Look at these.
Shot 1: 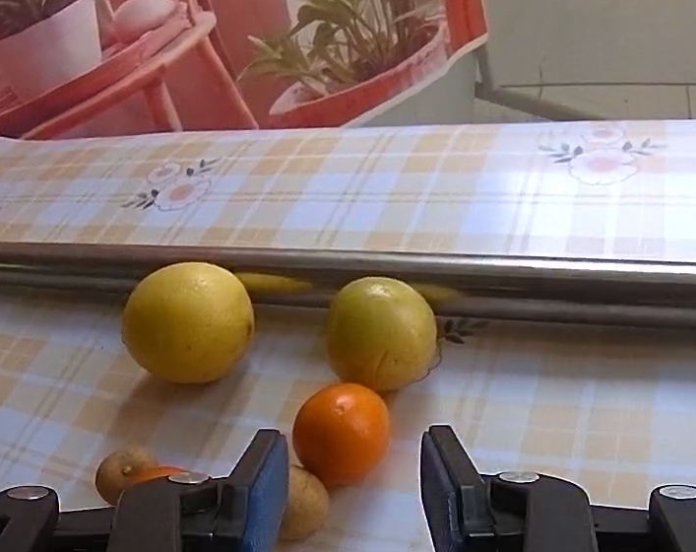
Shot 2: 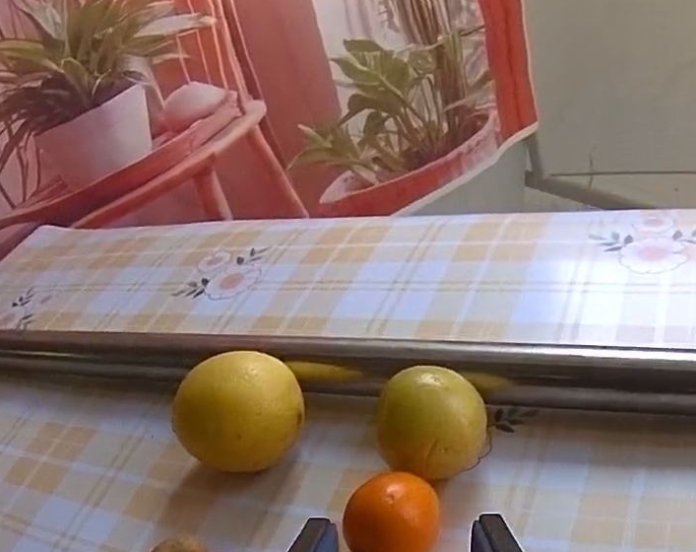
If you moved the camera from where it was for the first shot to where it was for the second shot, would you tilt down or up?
Up
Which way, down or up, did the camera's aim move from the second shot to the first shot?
Down
